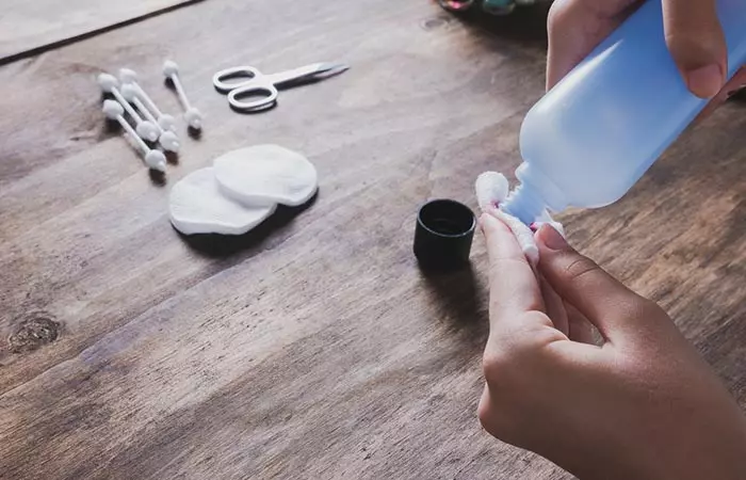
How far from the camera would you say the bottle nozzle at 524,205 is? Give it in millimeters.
About 558 millimeters from the camera.
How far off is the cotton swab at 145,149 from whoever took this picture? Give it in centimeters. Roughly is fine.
Its depth is about 70 centimeters.
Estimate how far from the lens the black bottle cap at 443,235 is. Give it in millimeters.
About 629 millimeters from the camera.
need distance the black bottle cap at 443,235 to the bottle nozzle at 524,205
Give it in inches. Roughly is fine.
~3 inches
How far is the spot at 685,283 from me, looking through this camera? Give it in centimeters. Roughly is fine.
Estimated at 64 centimeters.
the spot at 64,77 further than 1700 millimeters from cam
No.
